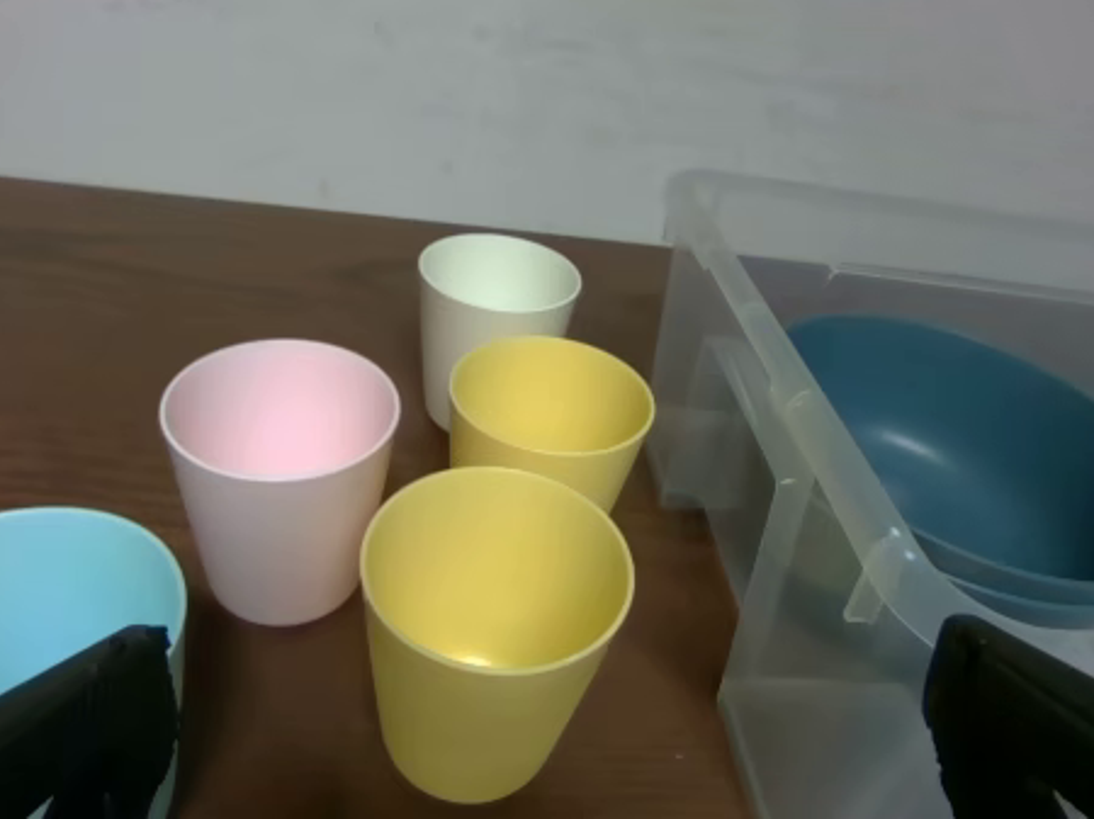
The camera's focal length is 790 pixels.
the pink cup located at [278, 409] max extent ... 100 mm
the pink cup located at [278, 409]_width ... 62 mm
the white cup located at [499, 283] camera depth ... 390 mm
